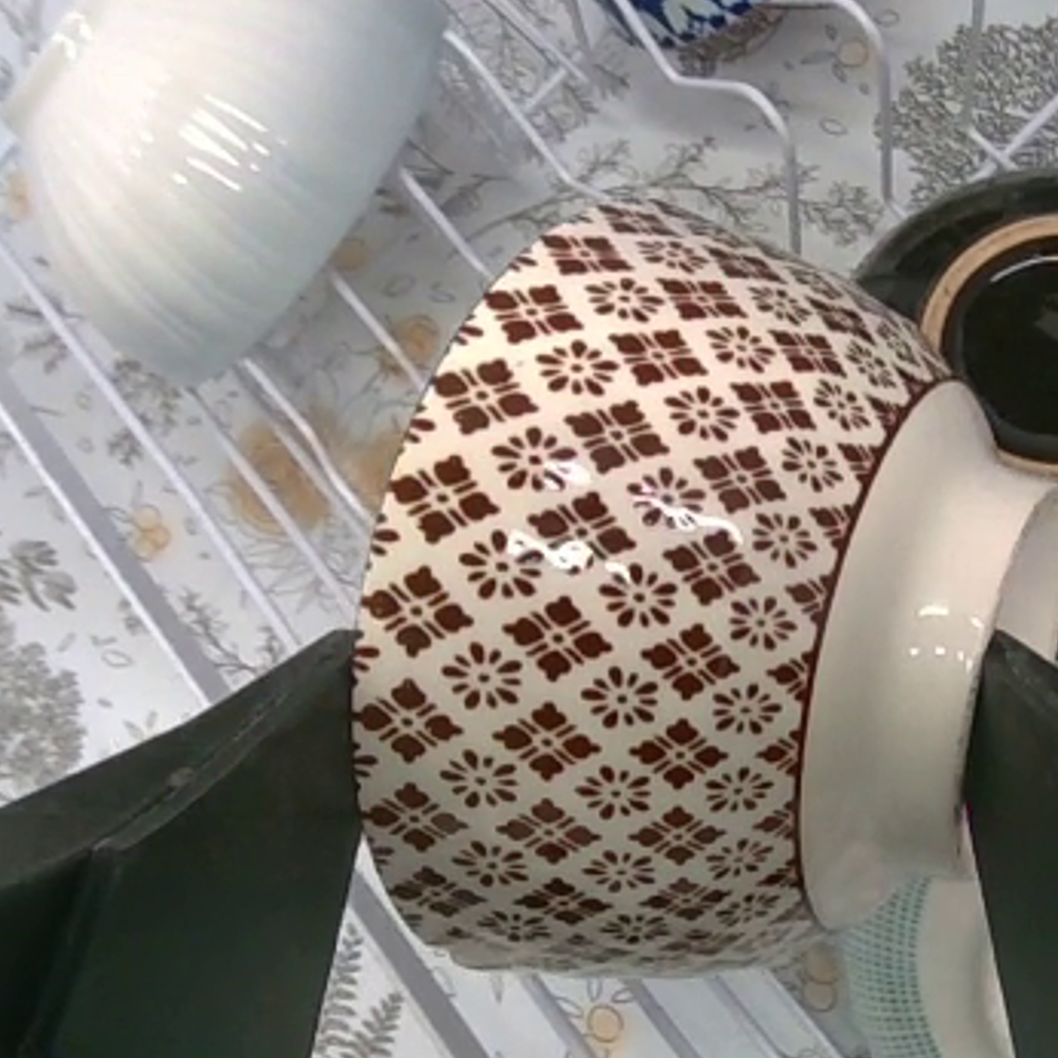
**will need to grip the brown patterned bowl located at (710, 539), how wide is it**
2.7 in

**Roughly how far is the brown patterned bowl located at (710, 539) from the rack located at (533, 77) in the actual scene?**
11.0 in

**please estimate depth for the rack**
14.5 in

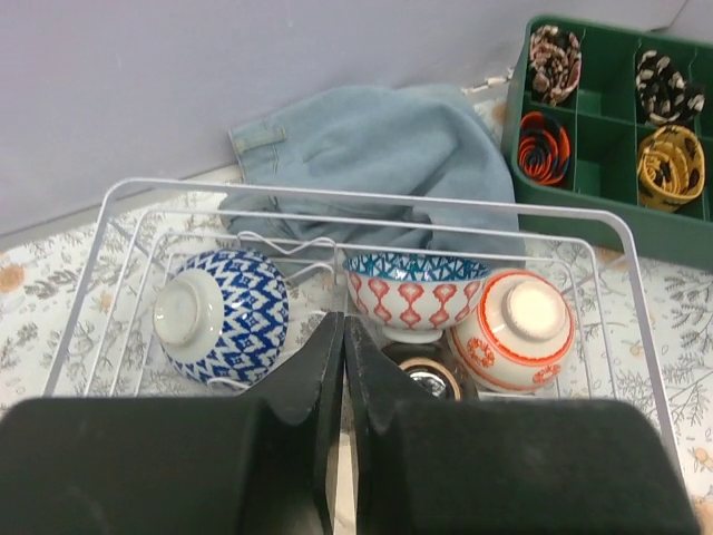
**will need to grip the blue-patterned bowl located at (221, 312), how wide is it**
3.8 in

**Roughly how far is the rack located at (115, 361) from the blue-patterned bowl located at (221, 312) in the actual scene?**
6.4 in

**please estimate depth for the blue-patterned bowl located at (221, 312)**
11.9 in

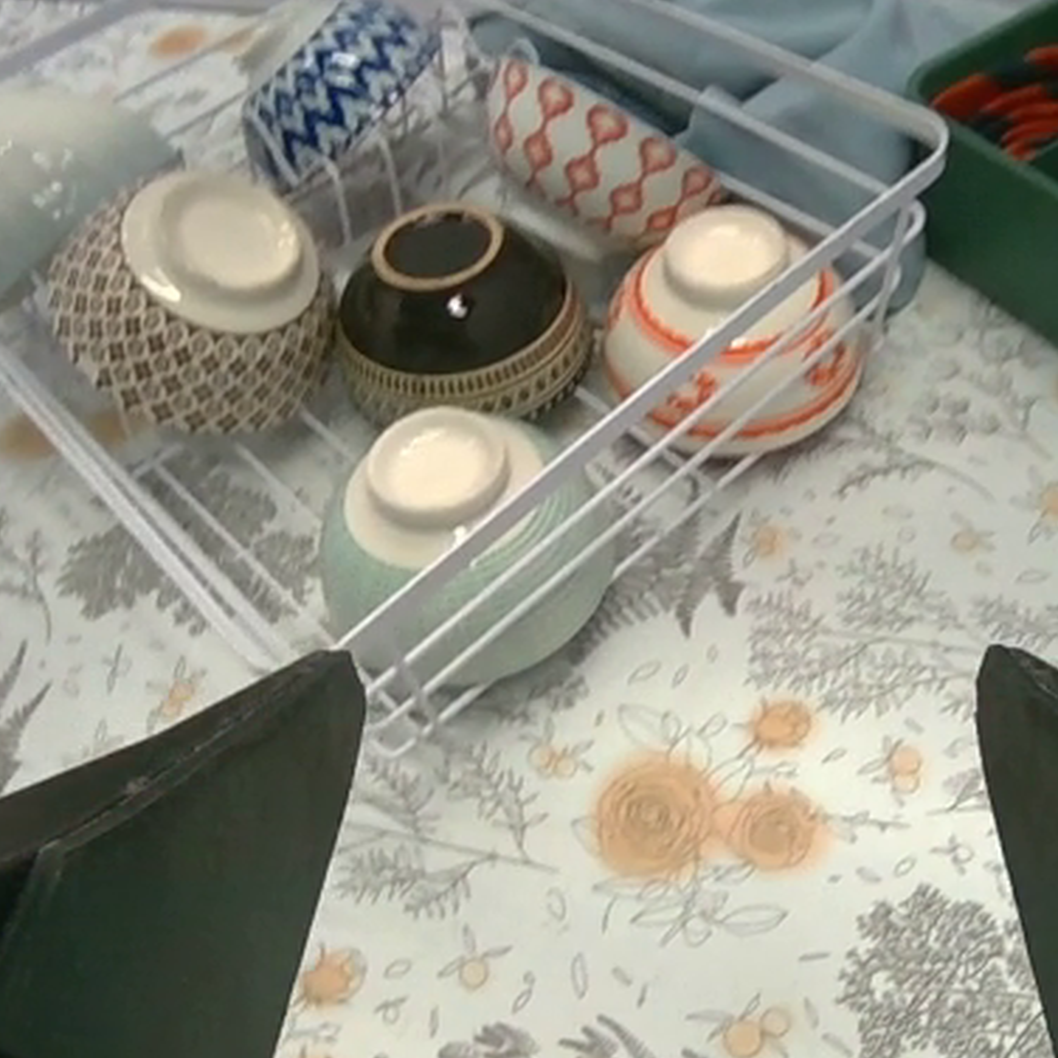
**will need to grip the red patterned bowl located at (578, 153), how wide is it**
1.8 in

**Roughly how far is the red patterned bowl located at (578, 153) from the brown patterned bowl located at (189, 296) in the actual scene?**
6.3 in

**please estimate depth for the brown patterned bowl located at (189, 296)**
16.4 in

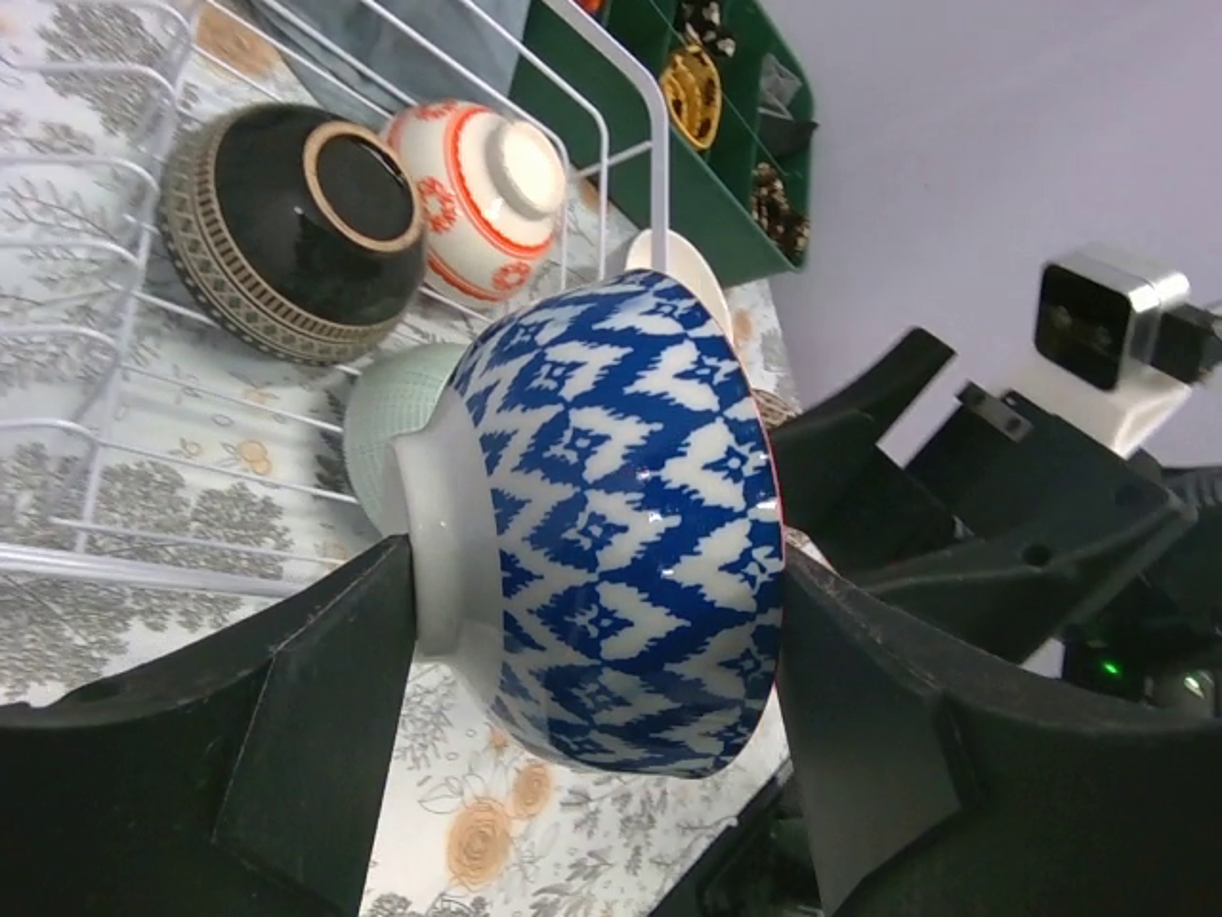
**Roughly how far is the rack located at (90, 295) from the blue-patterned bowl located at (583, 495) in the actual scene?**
10.6 in

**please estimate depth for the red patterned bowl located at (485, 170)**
14.6 in

